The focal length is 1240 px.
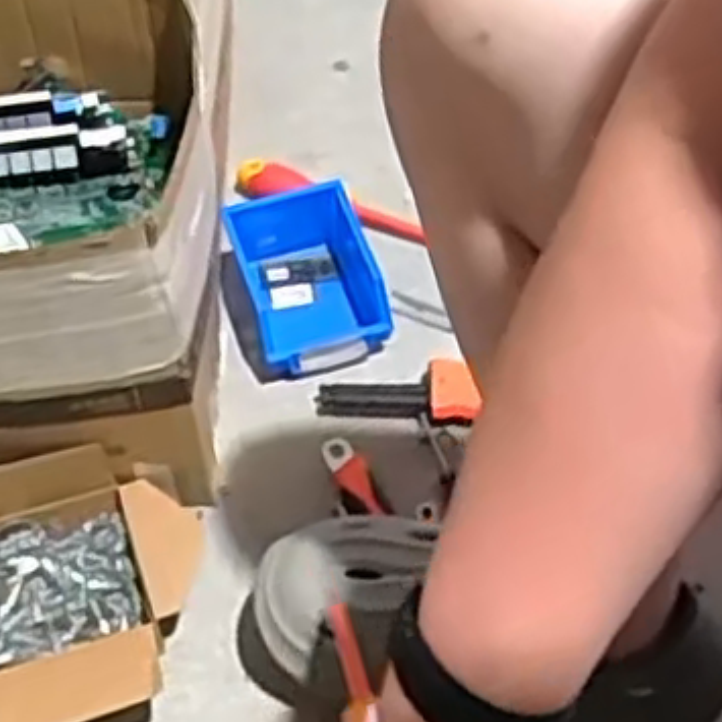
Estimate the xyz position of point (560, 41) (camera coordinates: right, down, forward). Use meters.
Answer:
(0.072, -0.116, 0.445)

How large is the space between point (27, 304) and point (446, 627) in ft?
1.232

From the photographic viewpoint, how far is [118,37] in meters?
0.895

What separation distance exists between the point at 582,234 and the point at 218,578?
0.560 meters

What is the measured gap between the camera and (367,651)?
747mm

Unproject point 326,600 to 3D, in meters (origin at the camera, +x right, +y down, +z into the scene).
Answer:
(-0.022, 0.147, 0.773)

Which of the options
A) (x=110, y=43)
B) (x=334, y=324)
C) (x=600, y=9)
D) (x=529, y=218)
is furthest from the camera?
(x=334, y=324)

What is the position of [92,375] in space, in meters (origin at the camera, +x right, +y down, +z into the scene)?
(-0.169, 0.009, 0.773)

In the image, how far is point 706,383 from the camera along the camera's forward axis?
39.9 cm

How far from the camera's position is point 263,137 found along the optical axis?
3.762 feet

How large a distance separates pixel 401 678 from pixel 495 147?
20.5cm

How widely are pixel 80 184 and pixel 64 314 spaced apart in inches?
5.92

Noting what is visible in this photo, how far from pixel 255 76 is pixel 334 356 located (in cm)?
34.9

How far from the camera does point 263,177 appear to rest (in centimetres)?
107.6

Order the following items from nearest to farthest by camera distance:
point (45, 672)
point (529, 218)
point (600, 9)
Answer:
point (600, 9) → point (529, 218) → point (45, 672)

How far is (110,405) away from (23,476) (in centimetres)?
9.1

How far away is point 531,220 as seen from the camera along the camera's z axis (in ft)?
1.616

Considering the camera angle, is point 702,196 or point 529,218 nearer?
point 702,196

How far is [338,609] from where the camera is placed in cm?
75.7

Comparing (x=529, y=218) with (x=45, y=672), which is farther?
(x=45, y=672)

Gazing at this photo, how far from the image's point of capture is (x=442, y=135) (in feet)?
1.659

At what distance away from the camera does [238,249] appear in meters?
1.039
